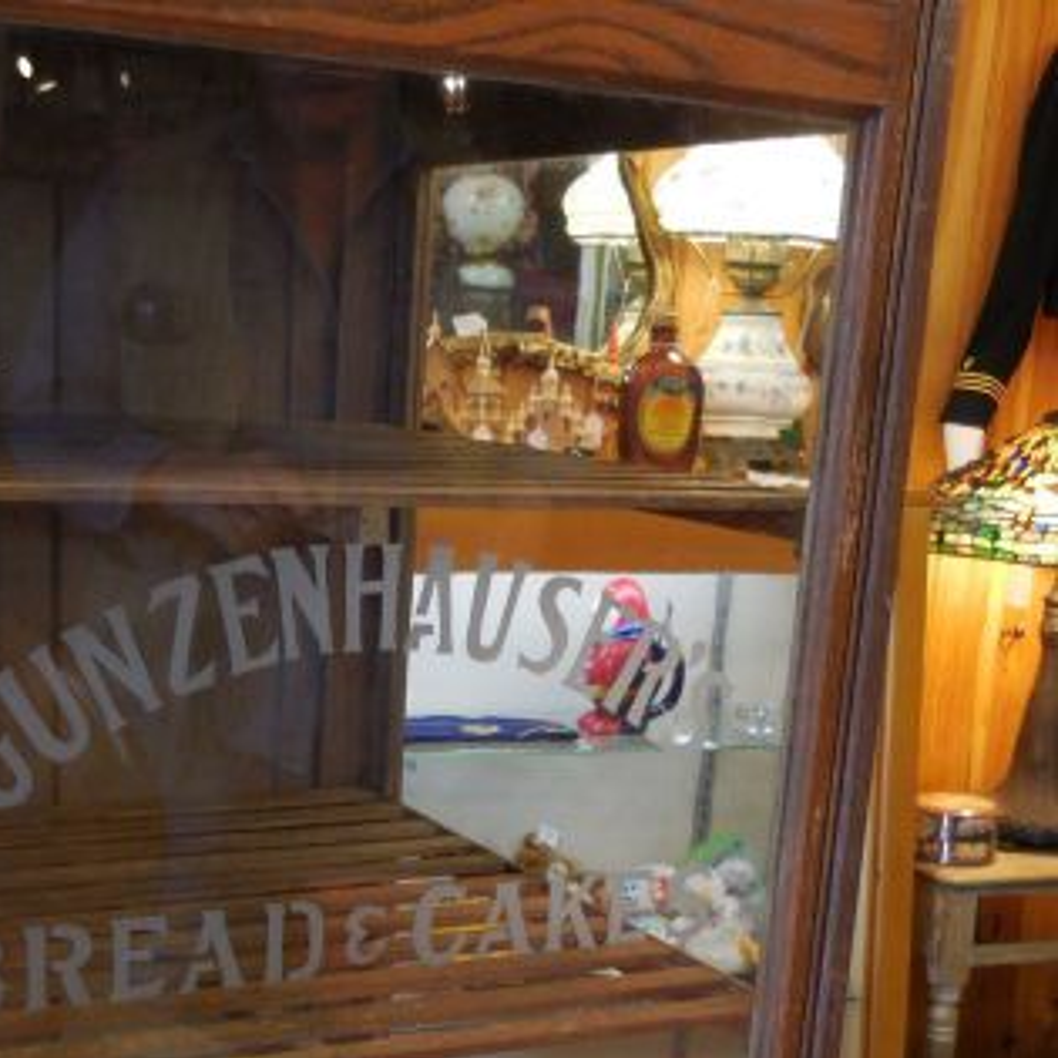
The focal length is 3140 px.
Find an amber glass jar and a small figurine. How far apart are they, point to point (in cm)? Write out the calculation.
Amber glass jar: pixel (663, 404), depth: about 338.3 cm
Small figurine: pixel (623, 659), depth: about 341.3 cm
Offset across the image: about 27.7 cm
Depth offset = 341.3 - 338.3 = 3.0 cm
Straight-line distance = sqrt(offset across the image^2 + depth offset^2) = sqrt(27.7^2 + 3.0^2) = 27.9 cm
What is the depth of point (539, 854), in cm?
350.9
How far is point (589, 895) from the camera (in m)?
3.487
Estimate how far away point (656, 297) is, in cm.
347.2
